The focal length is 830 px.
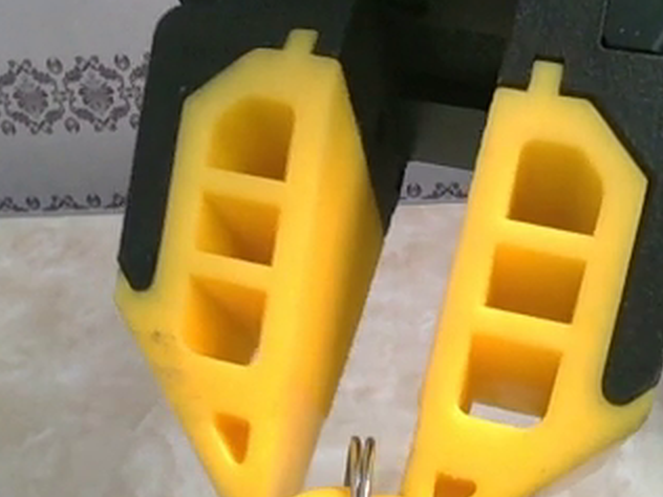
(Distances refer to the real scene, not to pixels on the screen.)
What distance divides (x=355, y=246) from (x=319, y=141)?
24mm

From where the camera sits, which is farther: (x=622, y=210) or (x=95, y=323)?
(x=95, y=323)

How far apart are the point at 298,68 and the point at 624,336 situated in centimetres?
5.1

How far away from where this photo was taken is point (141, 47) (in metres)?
0.681

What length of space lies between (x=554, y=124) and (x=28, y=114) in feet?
2.311

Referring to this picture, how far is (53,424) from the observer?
49.7cm

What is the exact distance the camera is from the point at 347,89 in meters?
0.109

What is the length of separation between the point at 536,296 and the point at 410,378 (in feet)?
1.326

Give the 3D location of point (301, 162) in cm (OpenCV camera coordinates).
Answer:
(-0.4, -1.1, 10.4)

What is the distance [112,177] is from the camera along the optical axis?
0.758 m

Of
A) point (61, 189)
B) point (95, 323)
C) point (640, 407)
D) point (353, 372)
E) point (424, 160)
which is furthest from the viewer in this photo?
point (61, 189)

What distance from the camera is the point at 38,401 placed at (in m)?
0.513

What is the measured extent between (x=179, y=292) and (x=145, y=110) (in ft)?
0.081

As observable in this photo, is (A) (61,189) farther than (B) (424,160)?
Yes

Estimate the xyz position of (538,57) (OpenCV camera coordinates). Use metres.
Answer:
(0.025, -0.023, 0.098)

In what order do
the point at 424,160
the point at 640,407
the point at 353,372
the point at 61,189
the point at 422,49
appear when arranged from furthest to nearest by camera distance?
1. the point at 61,189
2. the point at 353,372
3. the point at 424,160
4. the point at 422,49
5. the point at 640,407

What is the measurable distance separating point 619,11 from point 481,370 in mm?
46

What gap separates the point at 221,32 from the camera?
108 millimetres

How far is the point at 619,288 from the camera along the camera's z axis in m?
0.094

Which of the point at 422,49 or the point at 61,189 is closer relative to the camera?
the point at 422,49

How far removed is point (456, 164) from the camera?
0.158 meters

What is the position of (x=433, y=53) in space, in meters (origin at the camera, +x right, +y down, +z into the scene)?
(0.017, -0.032, 0.134)

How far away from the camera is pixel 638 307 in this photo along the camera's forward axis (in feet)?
0.305
